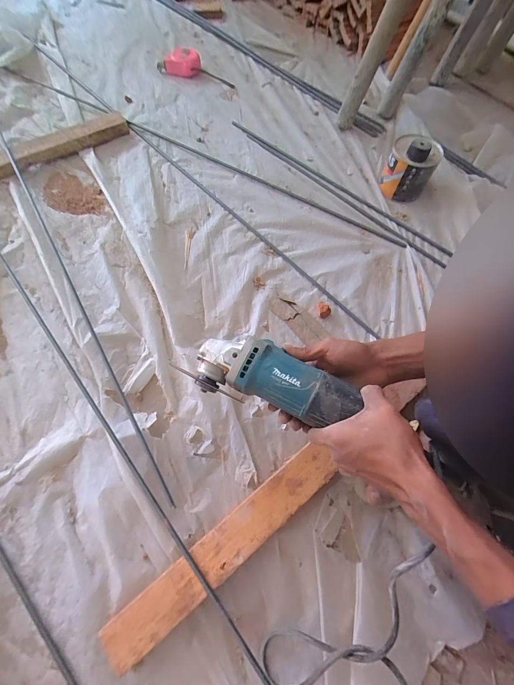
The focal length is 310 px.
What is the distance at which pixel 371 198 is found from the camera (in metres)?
0.684

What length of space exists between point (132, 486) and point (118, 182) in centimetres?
63.2

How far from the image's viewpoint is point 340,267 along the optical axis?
60.7cm

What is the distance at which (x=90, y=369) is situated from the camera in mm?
516

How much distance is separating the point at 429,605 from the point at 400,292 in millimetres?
473

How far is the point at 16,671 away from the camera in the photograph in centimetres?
36.6

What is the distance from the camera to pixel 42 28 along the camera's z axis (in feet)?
3.202

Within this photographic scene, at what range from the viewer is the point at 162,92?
84.8cm

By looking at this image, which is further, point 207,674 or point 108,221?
point 108,221

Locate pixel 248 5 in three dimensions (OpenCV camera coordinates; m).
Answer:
(-0.029, -1.186, 1.082)

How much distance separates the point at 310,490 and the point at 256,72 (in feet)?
3.611

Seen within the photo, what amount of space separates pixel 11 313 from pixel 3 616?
1.480 feet

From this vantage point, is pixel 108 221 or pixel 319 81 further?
pixel 319 81

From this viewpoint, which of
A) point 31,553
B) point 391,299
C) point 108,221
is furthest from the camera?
point 108,221

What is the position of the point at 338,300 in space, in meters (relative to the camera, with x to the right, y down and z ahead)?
(0.153, -0.079, 0.578)

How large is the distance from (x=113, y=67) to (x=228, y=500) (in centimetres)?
120.2

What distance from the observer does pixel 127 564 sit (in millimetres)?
408

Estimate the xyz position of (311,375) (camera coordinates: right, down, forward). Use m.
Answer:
(0.060, 0.036, 0.341)

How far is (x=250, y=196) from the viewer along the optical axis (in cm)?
68.9

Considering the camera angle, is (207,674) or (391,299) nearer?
(207,674)

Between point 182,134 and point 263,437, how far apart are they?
2.488 feet

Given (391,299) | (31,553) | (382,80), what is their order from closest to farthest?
(31,553) < (391,299) < (382,80)

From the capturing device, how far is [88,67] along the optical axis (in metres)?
0.915
